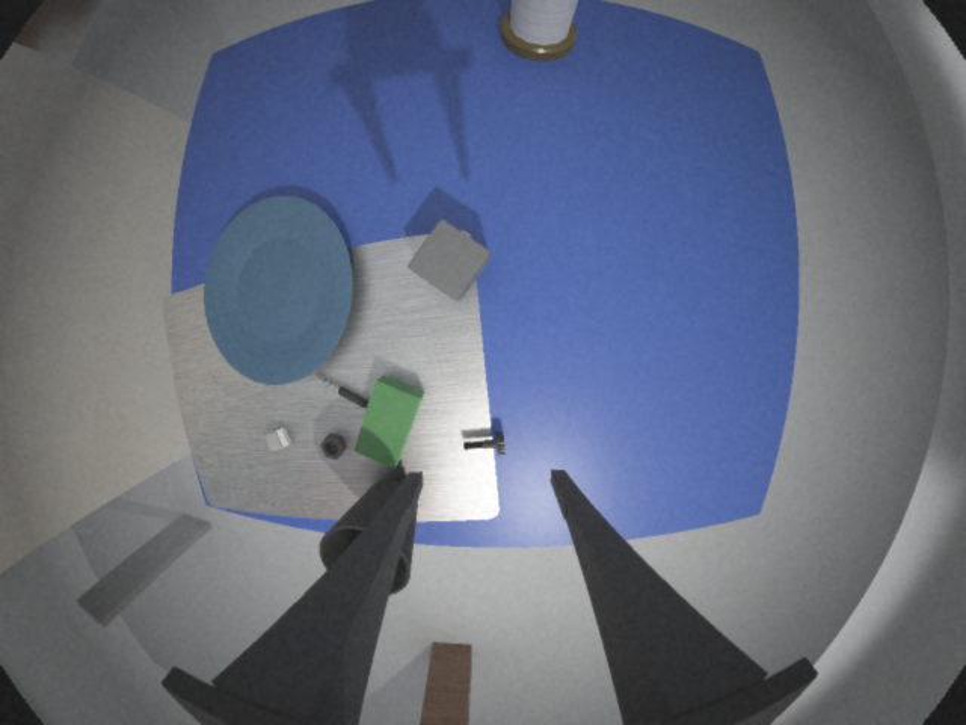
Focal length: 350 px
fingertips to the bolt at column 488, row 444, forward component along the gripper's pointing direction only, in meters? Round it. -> about 0.20 m
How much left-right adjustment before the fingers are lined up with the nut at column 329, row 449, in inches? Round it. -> 7 in left
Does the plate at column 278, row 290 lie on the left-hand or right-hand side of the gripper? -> left
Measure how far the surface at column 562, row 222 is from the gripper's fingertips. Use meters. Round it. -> about 0.28 m
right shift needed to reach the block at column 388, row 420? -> no
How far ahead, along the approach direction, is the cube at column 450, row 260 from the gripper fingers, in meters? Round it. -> about 0.17 m
